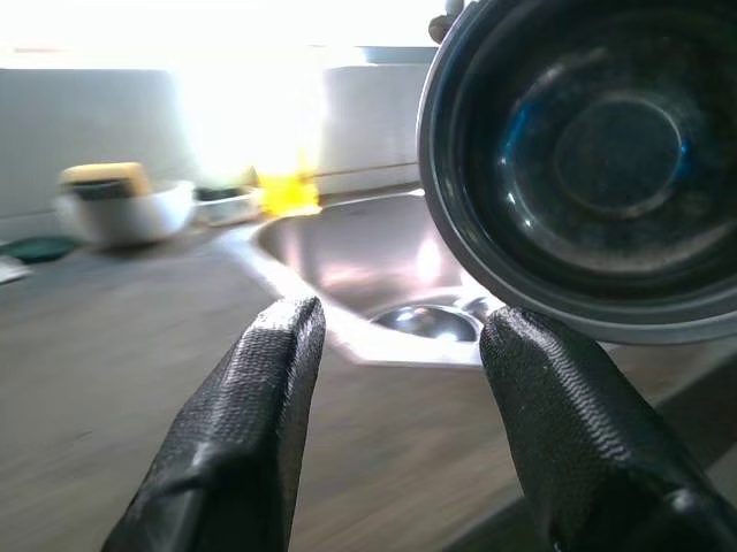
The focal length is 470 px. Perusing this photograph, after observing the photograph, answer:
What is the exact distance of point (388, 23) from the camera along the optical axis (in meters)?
0.811

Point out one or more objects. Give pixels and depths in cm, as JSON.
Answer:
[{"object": "bowl", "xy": [599, 160], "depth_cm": 20.7}]

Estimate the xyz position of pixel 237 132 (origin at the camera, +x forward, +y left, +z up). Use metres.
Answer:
(0.625, 0.182, 0.192)

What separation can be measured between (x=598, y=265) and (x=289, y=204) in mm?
485

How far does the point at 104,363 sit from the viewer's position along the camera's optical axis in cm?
24.7

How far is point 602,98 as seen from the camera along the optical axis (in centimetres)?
20.1

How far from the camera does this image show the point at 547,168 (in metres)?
0.217

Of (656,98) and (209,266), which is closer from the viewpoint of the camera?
(656,98)

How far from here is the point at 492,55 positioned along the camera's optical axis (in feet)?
0.651

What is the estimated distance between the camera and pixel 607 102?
0.201 metres

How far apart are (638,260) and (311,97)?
583 mm

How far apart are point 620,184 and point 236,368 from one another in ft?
0.639

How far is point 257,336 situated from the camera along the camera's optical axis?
75 mm

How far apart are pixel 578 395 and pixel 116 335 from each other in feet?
0.932

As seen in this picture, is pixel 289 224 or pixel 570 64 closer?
pixel 570 64

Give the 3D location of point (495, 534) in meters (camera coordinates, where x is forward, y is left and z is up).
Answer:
(0.144, -0.038, -0.081)

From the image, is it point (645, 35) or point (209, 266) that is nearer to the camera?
point (645, 35)

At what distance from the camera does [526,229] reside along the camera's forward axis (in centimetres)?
21.5
